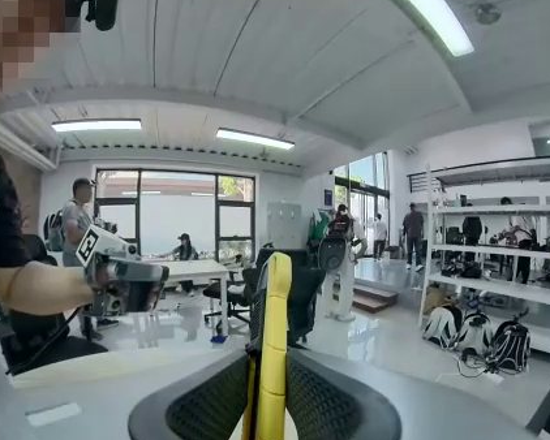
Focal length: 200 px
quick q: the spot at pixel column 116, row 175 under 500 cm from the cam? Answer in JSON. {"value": true}
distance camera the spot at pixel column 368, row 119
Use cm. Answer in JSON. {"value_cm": 273.4}
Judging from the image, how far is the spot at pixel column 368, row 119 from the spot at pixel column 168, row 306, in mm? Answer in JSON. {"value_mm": 4259}
